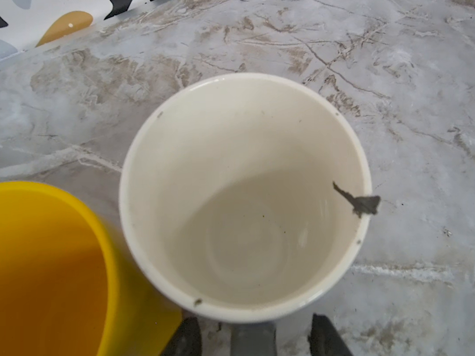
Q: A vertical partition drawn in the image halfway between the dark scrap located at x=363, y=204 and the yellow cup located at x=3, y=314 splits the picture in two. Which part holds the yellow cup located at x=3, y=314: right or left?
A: left
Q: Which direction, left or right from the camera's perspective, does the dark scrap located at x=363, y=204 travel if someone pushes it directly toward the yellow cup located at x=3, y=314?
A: left
